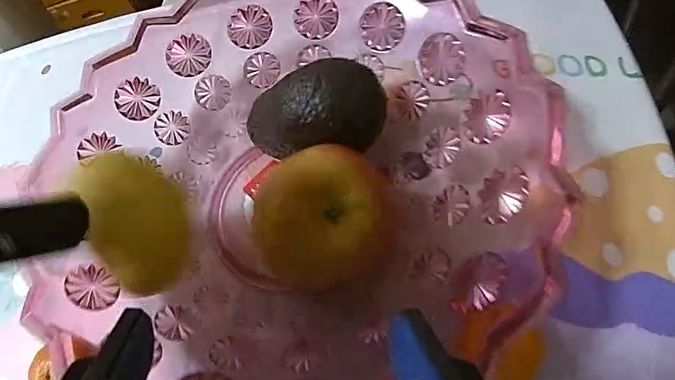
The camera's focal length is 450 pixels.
Query: Would you mind estimating how wide the apple is, in m?
Result: 0.061
Query: Need depth of the dark avocado @ [329, 102] from the camera. Answer in m.
Result: 0.213
Query: Estimate how far from the lens the apple is. Answer in m.
Result: 0.187
Query: Distance of the dark avocado @ [329, 102] relative to the cartoon-print cloth @ [626, 344], in m?
Result: 0.199
